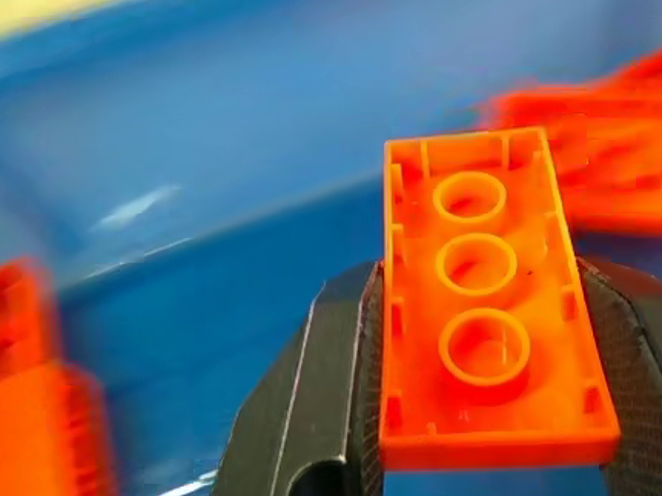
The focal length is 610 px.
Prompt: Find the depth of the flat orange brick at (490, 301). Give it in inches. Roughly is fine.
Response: 3

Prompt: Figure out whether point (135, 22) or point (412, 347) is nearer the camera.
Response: point (412, 347)

